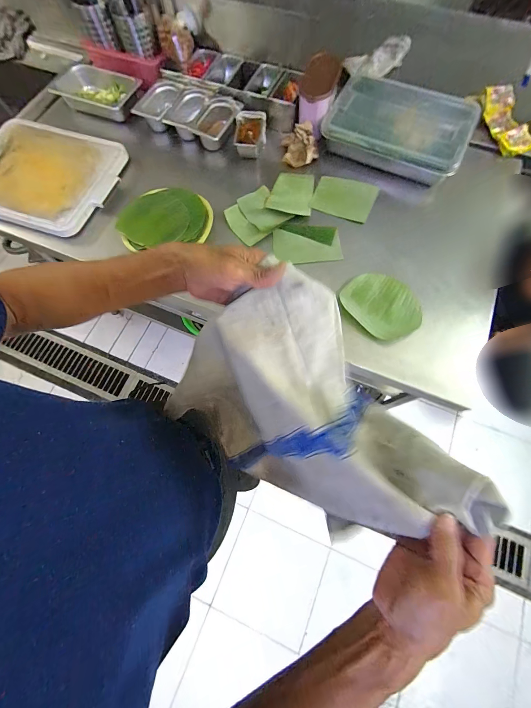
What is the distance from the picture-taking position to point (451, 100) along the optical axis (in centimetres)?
86.5

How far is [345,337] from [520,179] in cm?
71.8

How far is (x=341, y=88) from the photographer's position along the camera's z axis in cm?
88.6

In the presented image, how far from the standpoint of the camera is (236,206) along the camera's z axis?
0.806 m

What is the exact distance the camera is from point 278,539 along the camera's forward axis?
4.367 ft

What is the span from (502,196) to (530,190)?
0.226 feet

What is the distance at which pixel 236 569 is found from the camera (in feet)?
4.255

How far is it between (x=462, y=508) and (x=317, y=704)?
208 mm

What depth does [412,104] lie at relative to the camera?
2.879ft

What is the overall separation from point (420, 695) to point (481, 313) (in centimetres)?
165.9

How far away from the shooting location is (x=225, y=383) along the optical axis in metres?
0.400

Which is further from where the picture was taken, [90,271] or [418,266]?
[418,266]

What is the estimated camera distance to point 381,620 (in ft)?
0.831

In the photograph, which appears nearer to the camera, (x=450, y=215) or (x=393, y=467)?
(x=393, y=467)

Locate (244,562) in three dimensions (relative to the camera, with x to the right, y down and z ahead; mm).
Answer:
(-100, 969, 1313)

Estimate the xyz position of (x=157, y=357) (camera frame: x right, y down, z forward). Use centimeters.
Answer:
(-66.2, 1.9, 172.1)

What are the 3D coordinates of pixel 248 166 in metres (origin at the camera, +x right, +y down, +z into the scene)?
(-0.056, -0.606, 0.910)

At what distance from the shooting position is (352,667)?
24.5cm

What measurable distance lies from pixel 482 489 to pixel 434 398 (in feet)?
1.470

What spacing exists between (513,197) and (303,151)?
2.003 ft

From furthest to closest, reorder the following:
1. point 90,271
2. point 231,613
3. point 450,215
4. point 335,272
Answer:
1. point 231,613
2. point 450,215
3. point 335,272
4. point 90,271

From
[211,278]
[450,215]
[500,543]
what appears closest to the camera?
[211,278]

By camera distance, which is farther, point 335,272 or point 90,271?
point 335,272
